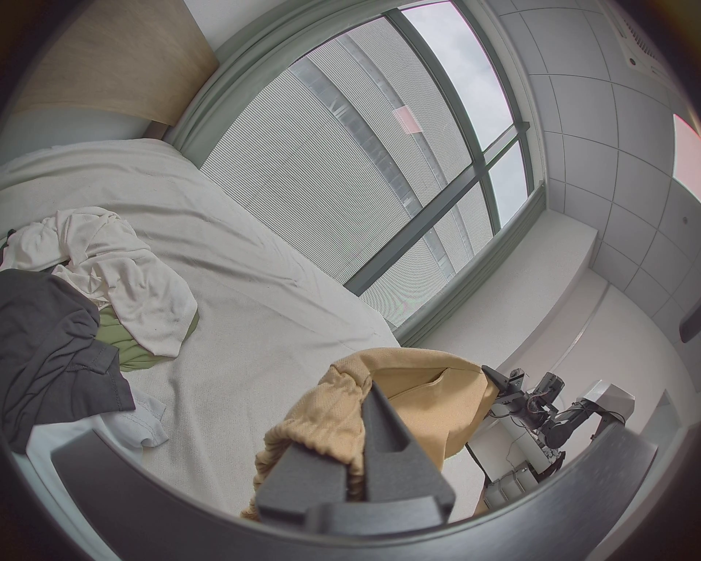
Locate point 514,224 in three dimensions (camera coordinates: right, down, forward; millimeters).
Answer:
(1773, -618, 1597)

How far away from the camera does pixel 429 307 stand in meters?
1.794

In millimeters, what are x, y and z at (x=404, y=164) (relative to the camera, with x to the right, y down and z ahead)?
(389, -840, 1204)

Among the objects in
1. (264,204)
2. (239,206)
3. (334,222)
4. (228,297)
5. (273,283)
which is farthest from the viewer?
(334,222)

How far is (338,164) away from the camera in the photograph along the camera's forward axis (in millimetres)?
1067

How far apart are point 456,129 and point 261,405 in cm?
197.2

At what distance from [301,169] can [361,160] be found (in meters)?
0.390

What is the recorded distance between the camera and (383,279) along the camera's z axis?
1557mm

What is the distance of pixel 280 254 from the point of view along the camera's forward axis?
0.847 m

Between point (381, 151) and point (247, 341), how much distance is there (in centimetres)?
131.6

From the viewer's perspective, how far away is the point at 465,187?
1323 mm

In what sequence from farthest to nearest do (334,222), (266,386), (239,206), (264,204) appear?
(334,222), (264,204), (239,206), (266,386)

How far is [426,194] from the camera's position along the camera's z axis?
1.403 metres

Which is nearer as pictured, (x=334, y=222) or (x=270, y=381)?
(x=270, y=381)

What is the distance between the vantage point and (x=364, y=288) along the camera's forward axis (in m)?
1.509

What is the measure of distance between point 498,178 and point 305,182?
1.826m

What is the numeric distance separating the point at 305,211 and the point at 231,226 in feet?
1.934

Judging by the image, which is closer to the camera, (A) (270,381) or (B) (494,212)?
(A) (270,381)

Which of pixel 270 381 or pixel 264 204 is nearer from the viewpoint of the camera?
pixel 270 381

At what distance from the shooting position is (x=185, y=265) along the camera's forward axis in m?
0.332

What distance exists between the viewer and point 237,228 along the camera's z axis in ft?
2.169

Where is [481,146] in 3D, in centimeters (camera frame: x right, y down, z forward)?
(116.8, -120.9, 125.4)

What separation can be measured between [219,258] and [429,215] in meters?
1.452
